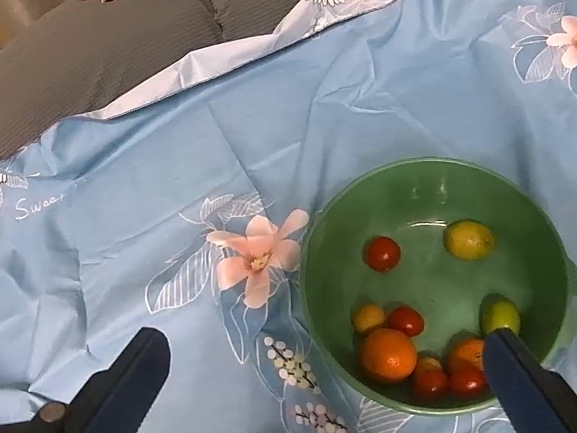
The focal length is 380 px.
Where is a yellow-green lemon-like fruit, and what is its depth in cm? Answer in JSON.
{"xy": [468, 239], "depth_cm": 32.0}
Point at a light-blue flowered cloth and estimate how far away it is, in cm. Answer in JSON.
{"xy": [206, 143], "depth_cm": 45.4}
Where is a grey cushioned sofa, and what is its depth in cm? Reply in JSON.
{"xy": [145, 27], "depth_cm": 43.8}
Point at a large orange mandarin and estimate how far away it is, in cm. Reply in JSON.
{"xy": [388, 354], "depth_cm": 26.7}
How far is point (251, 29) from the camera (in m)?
0.50
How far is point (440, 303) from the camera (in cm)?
32.0
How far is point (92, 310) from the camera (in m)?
0.34
